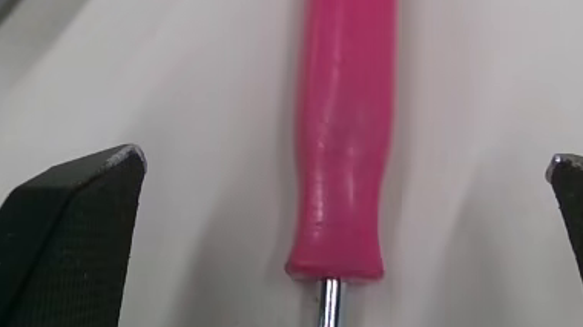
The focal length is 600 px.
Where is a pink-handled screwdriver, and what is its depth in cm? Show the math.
Position in the image: (342, 106)
Edge pixels: (301, 189), (377, 193)
Apparent span = √((377 - 301)² + (193 - 189)²) = 76 px
Physical span ≈ 1.5 cm
Distance = focal length · physical span / apparent span = 600 · 1.5 / 76 = 11.8 cm
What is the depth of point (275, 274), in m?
0.120
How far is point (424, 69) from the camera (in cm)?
13.8
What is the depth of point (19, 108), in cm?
12.7
